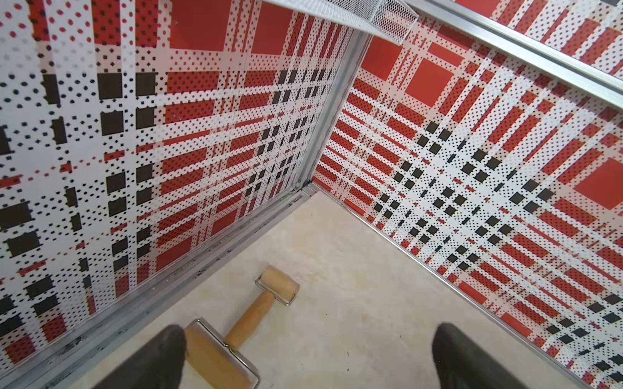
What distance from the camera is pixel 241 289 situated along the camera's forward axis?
0.43 meters

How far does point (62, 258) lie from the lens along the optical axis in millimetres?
275

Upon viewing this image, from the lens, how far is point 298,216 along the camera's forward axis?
0.61m

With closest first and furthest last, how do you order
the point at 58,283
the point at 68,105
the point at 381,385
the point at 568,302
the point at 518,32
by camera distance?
the point at 68,105, the point at 58,283, the point at 381,385, the point at 518,32, the point at 568,302

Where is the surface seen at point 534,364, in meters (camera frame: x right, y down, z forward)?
(0.470, 0.337, 0.555)

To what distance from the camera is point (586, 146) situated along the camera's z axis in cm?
46.3

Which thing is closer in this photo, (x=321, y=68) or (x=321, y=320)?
(x=321, y=320)

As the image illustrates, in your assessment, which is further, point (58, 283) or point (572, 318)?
point (572, 318)

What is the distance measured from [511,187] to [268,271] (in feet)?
1.70

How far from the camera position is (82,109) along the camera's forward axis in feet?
0.69

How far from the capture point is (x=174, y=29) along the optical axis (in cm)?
23.6

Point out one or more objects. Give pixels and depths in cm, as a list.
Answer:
- wooden double roller (251, 320): 37.3 cm

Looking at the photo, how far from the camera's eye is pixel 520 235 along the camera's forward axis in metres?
0.57

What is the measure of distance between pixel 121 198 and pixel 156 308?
0.547ft

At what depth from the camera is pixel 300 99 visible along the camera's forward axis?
521 millimetres

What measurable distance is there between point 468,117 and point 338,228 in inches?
14.00

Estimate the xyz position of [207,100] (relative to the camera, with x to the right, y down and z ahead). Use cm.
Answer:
(-12.9, -11.0, 31.9)

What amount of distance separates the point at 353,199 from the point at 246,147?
1.249 feet
